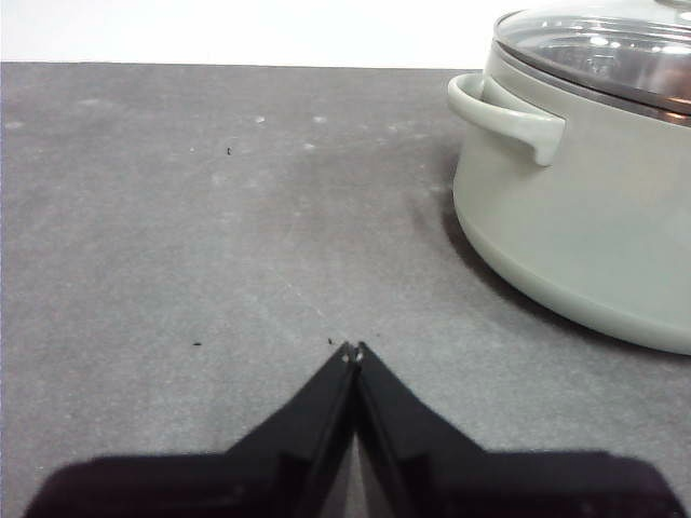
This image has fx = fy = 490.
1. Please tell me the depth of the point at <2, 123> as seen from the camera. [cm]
47.4 cm.
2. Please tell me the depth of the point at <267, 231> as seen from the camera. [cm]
35.5 cm.
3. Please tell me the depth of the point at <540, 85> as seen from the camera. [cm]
23.9 cm.
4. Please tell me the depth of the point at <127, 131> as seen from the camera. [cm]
47.9 cm.
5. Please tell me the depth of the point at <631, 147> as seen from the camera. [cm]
21.5 cm.
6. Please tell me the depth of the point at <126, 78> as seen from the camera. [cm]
60.3 cm.
